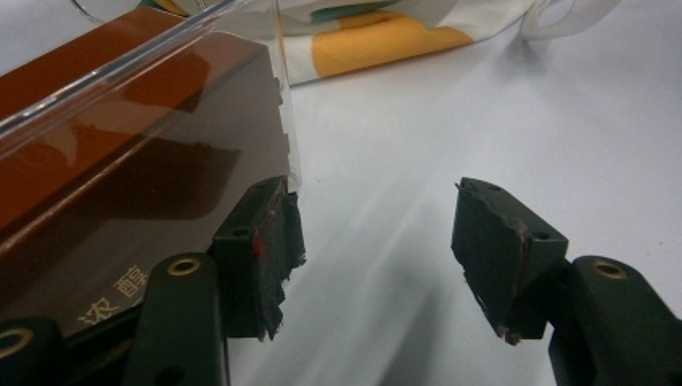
distance camera the tray near [274, 97]
A) 10.4 cm B) 5.2 cm
A
Which is the closer of the two, the spot at [512, 124] or the spot at [229, 158]?
A) the spot at [512, 124] B) the spot at [229, 158]
B
Estimate the true distance between the tray near [274, 97] and the spot at [227, 185].
A) 3.0 cm B) 4.9 cm
A
How far does the spot at [31, 279] lie from the point of view of this shot?
A) 3.2 cm B) 1.7 cm C) 6.3 cm
C
I'm checking: the spot at [325, 364] further than 20 cm from the camera?
A) Yes B) No
B
Give me the depth of the spot at [227, 185].
A) 18.3 cm B) 3.1 cm C) 5.6 cm D) 10.1 cm
D
is the camera less than 4.8 cm away from the spot at [520, 365]
A) No B) Yes
A
What depth would a depth sensor at the camera report for the spot at [221, 105]?
A) 8.7 cm B) 16.5 cm C) 31.4 cm
A
